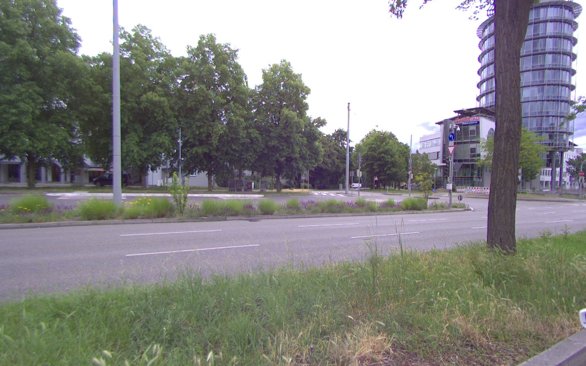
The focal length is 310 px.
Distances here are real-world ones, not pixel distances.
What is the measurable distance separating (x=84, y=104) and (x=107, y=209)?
61.1 feet

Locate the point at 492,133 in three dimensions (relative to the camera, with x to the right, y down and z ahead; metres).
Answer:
(3.45, -0.83, 5.41)

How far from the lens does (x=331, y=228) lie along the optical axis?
10.8 metres

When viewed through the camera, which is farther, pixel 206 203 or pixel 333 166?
pixel 333 166

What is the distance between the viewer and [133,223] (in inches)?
447

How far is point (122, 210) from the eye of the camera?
12.3 metres

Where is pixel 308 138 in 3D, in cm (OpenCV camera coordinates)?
(168, -476, 3484)

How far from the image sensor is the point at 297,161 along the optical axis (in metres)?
33.5

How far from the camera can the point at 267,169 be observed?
34.3 metres

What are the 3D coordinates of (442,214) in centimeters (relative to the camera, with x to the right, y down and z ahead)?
(828, 169, 1725)

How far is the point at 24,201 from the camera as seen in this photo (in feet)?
37.4

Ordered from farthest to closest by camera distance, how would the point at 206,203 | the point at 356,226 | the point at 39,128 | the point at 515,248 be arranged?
the point at 39,128 > the point at 206,203 > the point at 356,226 > the point at 515,248

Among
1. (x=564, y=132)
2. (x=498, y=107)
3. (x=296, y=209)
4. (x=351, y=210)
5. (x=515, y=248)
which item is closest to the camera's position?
(x=498, y=107)

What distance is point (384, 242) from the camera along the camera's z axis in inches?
325

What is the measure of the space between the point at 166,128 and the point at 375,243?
2687 cm

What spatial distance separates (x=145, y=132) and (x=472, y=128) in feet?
201

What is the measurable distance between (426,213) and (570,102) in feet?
26.0

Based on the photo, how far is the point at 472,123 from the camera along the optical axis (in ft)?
208

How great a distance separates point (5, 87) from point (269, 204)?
2224 cm

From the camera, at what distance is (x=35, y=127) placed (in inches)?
922

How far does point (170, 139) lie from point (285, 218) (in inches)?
802

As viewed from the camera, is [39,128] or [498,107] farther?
[39,128]
